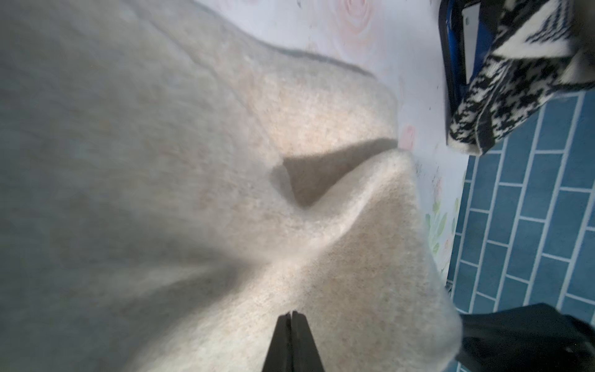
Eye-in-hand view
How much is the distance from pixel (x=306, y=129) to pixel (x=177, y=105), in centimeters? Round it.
7 centimeters.
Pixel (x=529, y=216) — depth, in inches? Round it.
17 inches.
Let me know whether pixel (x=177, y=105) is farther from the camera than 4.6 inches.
Nope.
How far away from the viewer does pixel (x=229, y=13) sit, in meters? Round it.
0.10 meters.
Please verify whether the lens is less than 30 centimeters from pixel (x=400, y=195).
Yep.
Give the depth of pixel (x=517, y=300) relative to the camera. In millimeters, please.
466 millimeters.
